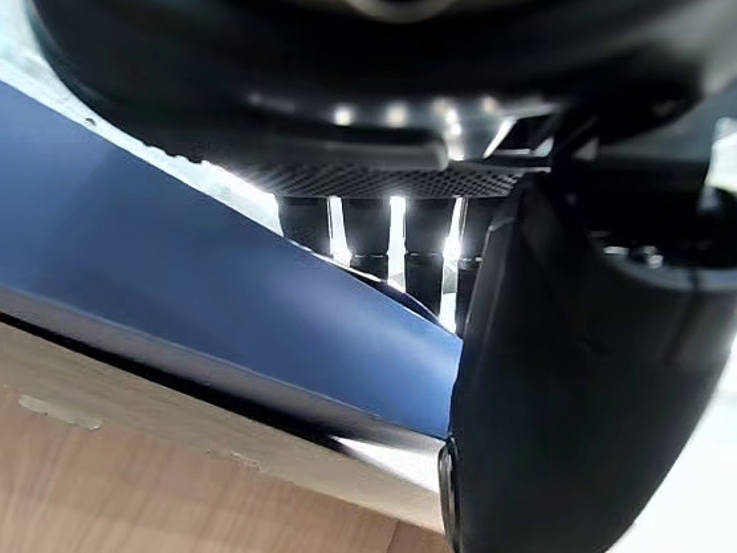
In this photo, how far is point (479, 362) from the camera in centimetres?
6.0

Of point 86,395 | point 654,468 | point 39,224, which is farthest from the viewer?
point 86,395

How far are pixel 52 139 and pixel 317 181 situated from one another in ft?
0.151

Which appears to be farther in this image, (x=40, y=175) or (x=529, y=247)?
(x=40, y=175)

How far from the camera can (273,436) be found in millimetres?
105

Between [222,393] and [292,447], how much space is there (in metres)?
0.034

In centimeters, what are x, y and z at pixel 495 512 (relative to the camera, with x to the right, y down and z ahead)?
(2.1, 3.9, 6.2)

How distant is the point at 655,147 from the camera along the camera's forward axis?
4.4 cm

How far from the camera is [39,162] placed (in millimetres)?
72

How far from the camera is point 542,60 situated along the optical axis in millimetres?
43

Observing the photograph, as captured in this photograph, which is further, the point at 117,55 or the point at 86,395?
the point at 86,395

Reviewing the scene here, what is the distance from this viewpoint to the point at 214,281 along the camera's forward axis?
0.261 feet

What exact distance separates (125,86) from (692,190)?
69mm

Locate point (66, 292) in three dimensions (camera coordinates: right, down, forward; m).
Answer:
(-0.048, 0.003, 0.067)

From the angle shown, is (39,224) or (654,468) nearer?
(654,468)

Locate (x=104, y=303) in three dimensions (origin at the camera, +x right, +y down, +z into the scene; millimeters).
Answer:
(-43, 5, 69)

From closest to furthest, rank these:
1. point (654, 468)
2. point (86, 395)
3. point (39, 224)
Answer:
1. point (654, 468)
2. point (39, 224)
3. point (86, 395)

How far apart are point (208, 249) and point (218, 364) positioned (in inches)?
0.89

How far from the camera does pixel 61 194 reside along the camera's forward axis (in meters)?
0.071

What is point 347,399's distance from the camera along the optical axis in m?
0.081

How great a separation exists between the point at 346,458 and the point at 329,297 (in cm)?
4.9

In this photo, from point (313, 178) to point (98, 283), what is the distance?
40 mm

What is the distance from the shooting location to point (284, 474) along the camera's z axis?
0.147m
